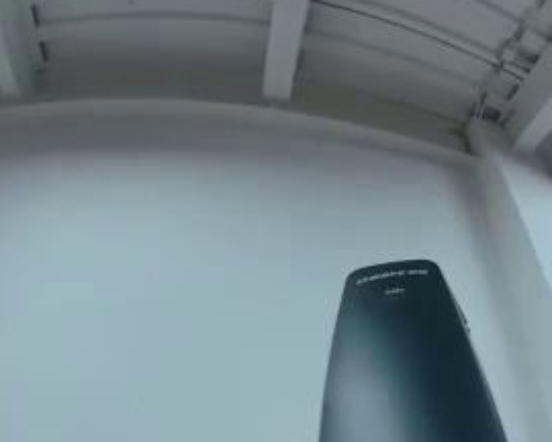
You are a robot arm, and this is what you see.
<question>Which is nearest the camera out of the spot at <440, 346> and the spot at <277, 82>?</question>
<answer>spot at <440, 346></answer>
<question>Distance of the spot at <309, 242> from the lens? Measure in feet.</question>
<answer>4.6</answer>
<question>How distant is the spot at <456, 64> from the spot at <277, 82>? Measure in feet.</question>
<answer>3.6</answer>
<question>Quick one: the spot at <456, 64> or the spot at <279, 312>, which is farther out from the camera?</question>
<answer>spot at <456, 64></answer>
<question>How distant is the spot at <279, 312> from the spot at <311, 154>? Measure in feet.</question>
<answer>3.0</answer>
